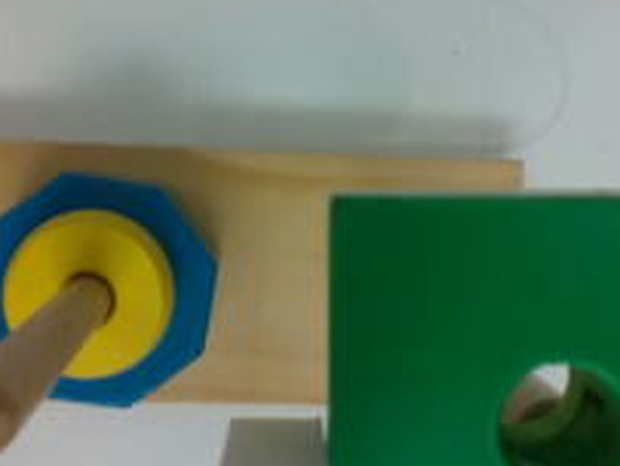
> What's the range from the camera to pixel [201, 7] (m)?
Looking through the camera, pixel [201, 7] is about 0.327 m away.
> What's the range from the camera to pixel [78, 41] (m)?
Looking through the camera, pixel [78, 41] is about 0.326 m away.
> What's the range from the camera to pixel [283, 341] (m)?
Looking through the camera, pixel [283, 341] is about 0.320 m away.
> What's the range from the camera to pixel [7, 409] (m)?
Looking through the camera, pixel [7, 409] is about 0.150 m away.
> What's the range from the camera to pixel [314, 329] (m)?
Looking through the camera, pixel [314, 329] is about 0.319 m away.
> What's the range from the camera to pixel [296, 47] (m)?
Looking through the camera, pixel [296, 47] is about 0.330 m away.
